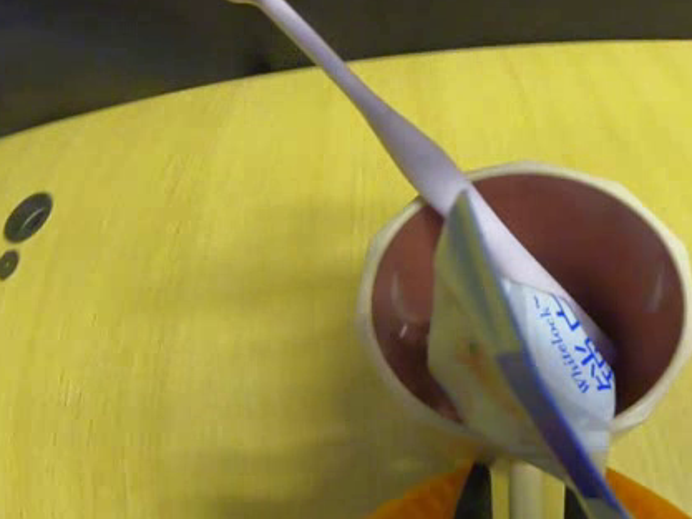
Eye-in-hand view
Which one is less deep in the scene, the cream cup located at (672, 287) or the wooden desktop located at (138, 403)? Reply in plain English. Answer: Checking the cream cup located at (672, 287) against the wooden desktop located at (138, 403), the one with less depth is the cream cup.
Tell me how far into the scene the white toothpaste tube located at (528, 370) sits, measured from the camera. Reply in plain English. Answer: From the viewpoint of this photo, the white toothpaste tube located at (528, 370) is 0.069 m away.
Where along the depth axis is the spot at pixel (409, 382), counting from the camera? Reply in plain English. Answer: The scene depth at the spot at pixel (409, 382) is 0.103 m.
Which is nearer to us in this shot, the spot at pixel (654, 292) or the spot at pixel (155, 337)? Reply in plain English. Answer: Measured from the camera, the closer of the spot at pixel (654, 292) and the spot at pixel (155, 337) is the spot at pixel (654, 292).
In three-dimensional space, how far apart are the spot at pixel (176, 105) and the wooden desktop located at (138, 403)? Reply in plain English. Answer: The estimated distance from the wooden desktop located at (138, 403) to the spot at pixel (176, 105) is 0.283 m.
